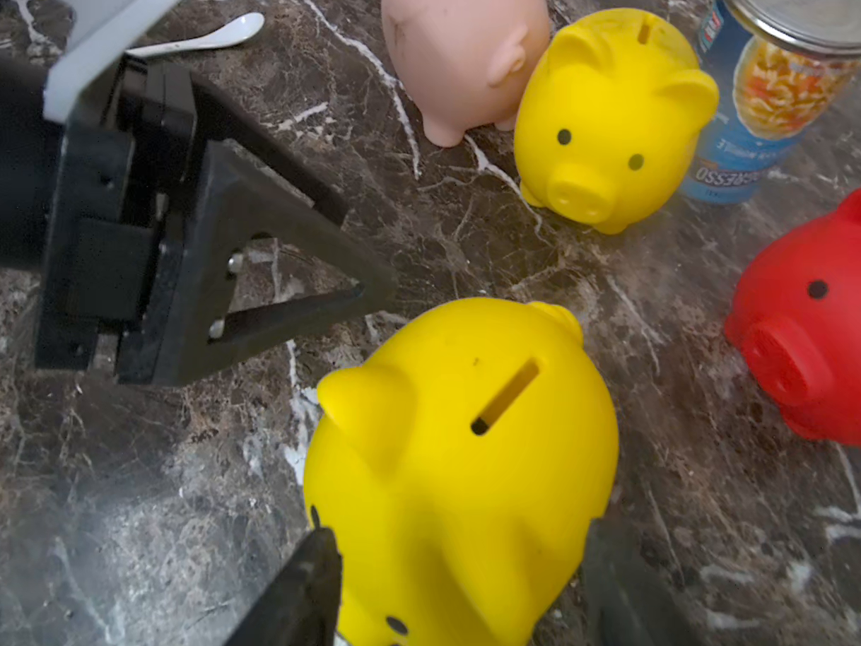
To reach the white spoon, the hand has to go left.
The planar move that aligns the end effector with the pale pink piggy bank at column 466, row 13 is zero millimetres right and ninety-four millimetres up.
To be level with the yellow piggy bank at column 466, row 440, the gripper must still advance thirty-five millimetres.
